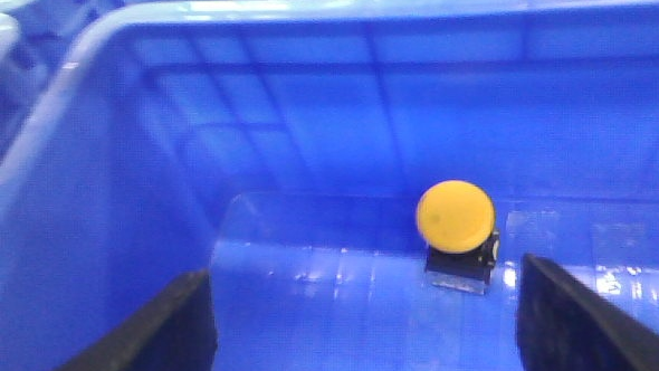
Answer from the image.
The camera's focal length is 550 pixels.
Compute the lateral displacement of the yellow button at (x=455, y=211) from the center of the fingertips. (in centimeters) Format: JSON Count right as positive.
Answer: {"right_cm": 4.6}
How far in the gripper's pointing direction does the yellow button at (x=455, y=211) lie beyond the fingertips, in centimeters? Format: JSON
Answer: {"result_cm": 13.8}
